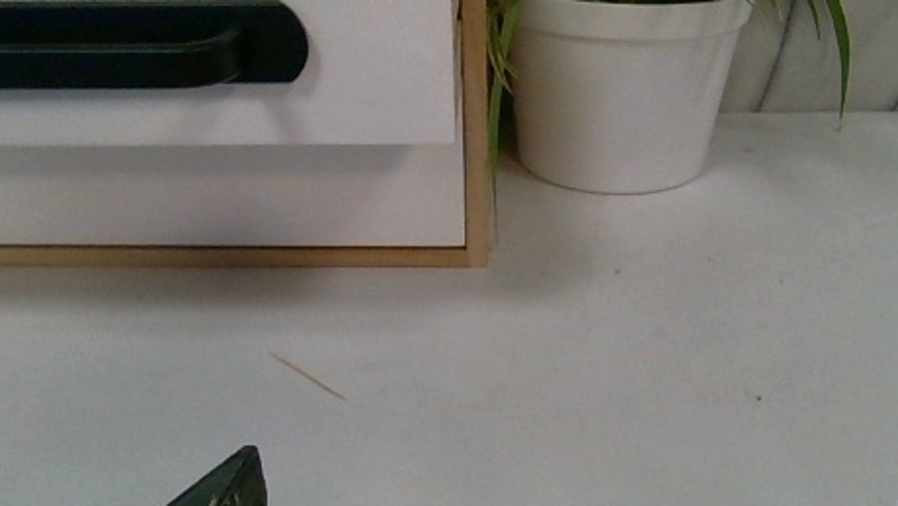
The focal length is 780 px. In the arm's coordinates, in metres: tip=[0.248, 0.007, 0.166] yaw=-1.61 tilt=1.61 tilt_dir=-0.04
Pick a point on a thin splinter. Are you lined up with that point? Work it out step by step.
Thin splinter: pixel (309, 378)
Going straight down, the gripper lands: below the picture
Error right in the picture ≈ -0.101 m
Error up in the picture ≈ 0.223 m
Picture right, in the arm's axes = (cos(yaw), sin(yaw)) = (cos(-1.61), sin(-1.61)) = (-0.039, -0.999)
Picture up, in the arm's axes = (-sin(yaw), cos(yaw)) = (0.999, -0.039)
Move = error right × picture right + error up × picture up = -0.101 × (-0.039, -0.999) + 0.223 × (0.999, -0.039) = (0.227, 0.092) m
Target = tip + move = (0.248, 0.007) + (0.227, 0.092) = (0.475, 0.099) m
Distance to move = √(0.227² + 0.092²) = 0.245 m
Lined up (within 0.02 m)? 0.245 ≥ 0.02, so no
